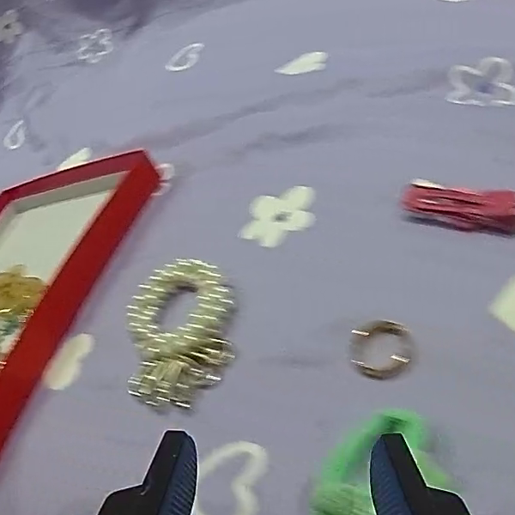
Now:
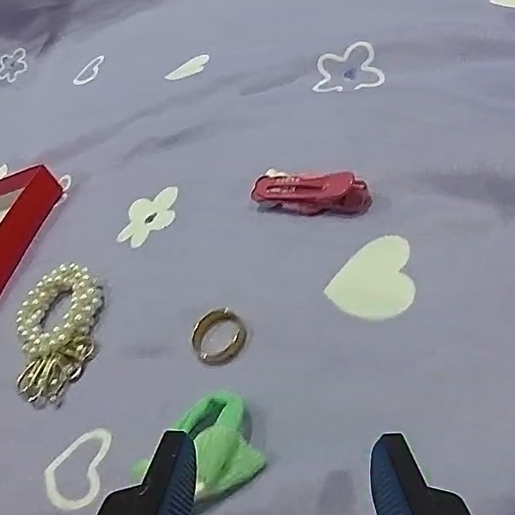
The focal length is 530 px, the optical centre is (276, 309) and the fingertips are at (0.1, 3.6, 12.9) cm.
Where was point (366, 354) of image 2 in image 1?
out of view
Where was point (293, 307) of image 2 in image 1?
[461, 324]
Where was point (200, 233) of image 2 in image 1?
[342, 238]
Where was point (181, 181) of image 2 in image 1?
[312, 182]
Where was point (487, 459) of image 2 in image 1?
out of view
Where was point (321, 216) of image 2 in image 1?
[478, 233]
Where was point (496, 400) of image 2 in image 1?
out of view
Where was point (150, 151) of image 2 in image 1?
[270, 147]
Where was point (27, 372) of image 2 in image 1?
[146, 373]
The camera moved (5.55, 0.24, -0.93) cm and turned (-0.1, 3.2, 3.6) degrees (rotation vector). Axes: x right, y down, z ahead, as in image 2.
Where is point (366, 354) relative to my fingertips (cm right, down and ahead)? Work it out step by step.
Same point in image 1: out of view, so can't triangulate
Depth ≈ 18.5 cm
Right of the camera = (x − centre x) × depth ÷ focal length = (366 − 276) × 18.5 ÷ 530 = 3.1 cm
Down from the camera = (y − centre y) × depth ÷ focal length = (354 − 309) × 18.5 ÷ 530 = 1.6 cm
From the fingertips = (right, down, depth) − fingertips = (3.1, 1.6, 18.5) − (0.1, 3.6, 12.9) = (3.0, -2.0, 5.6) cm
Is that point where the fingertips would close? no
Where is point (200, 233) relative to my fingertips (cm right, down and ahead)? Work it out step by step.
Same point in image 1: (342, 238)
Lens distortion: small
With the camera's turn undone = (342, 238) rotated by (0.1, -3.2, -3.6) degrees = (308, 234)
Disparity in x = 308 − 200 = 108 px
Pixels from centre = 308 − 276 = 32 px
Depth = (focal length × move right − pixels from centre × move ahead) ÷ disparity = (530 × 5.55 − 32 × (-0.93)) ÷ 108 = (2941.5 − (-29.76)) ÷ 108 = 2971.26 ÷ 108 = 27.5 cm
Right of the camera = (x − centre x) × depth ÷ focal length = (200 − 276) × 27.5 ÷ 530 = -3.9 cm
Down from the camera = (y − centre y) × depth ÷ focal length = (233 − 309) × 27.5 ÷ 530 = -3.9 cm
From the fingertips = (right, down, depth) − fingertips = (-3.9, -3.9, 27.5) − (0.1, 3.6, 12.9) = (-4.0, -7.5, 14.6) cm
Is that point where the fingertips would close? no
